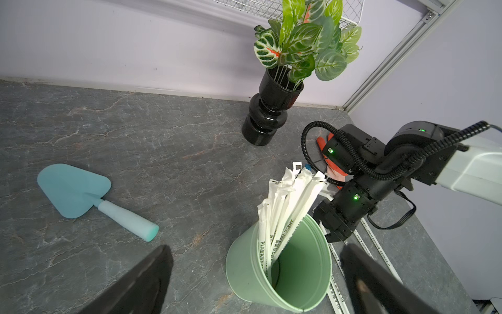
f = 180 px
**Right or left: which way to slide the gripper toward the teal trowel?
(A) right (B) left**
(B) left

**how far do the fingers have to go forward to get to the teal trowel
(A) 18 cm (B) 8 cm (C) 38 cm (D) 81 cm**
(A) 18 cm

